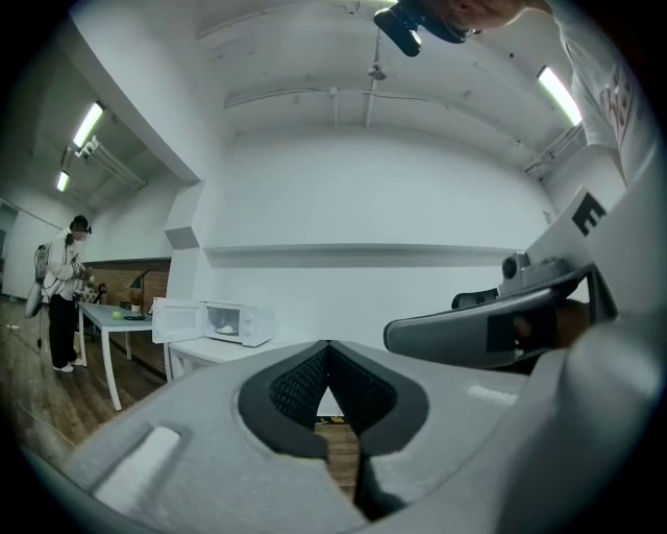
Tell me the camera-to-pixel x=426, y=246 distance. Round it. 1.2 meters.
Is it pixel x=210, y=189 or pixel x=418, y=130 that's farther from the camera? Pixel x=418, y=130.
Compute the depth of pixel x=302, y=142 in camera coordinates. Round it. 1.5 meters.
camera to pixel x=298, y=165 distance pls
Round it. 1.4 meters.
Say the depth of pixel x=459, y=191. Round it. 1.3 meters.
